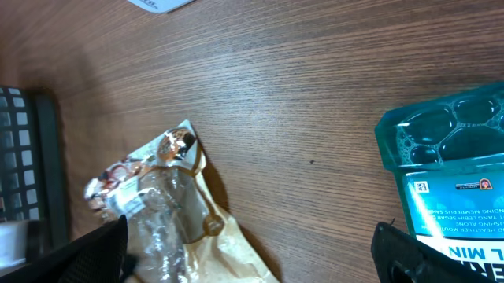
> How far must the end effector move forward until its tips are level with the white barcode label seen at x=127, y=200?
138 mm.
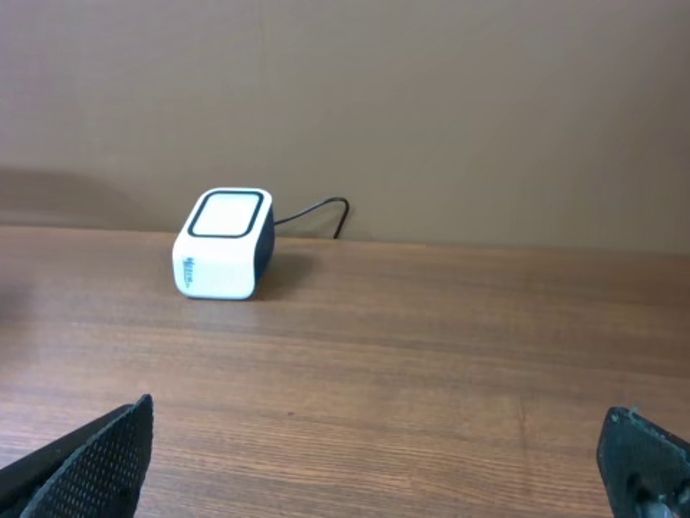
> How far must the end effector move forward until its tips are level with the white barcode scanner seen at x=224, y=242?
374 mm.
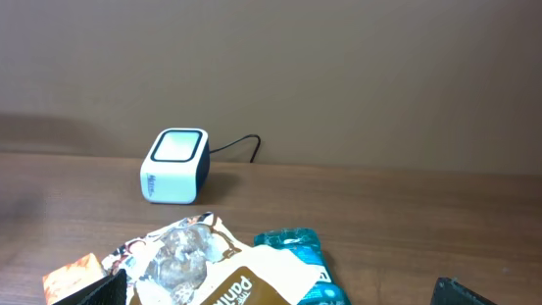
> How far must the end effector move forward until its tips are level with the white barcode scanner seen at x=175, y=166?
373 mm.
